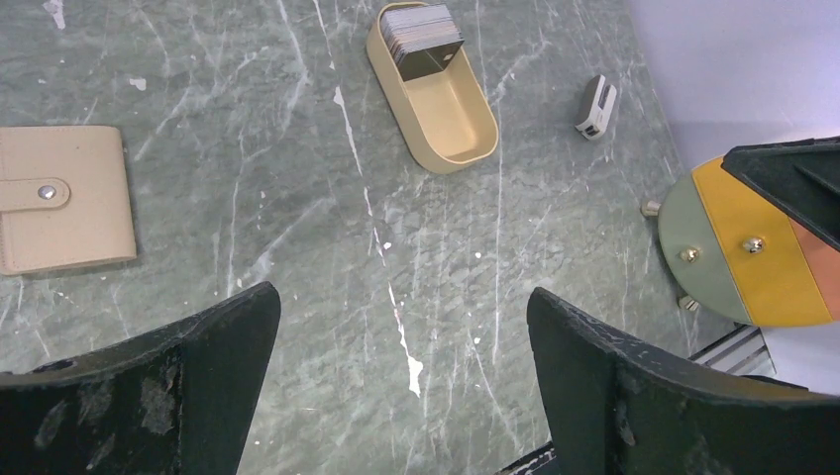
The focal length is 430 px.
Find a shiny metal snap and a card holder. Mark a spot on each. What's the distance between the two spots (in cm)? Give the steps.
Shiny metal snap: pixel (48, 190), depth ≈ 29.8 cm
Card holder: pixel (65, 208), depth ≈ 30.2 cm
Gap across the image ≈ 1.5 cm
Depth gap = 30.2 − 29.8 = 0.4 cm
Distance = √(gap across the image² + depth gap²) = √(1.5² + 0.4²) = 1.6 cm
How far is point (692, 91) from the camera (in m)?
0.757
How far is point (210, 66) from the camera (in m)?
0.392
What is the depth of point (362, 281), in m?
0.416
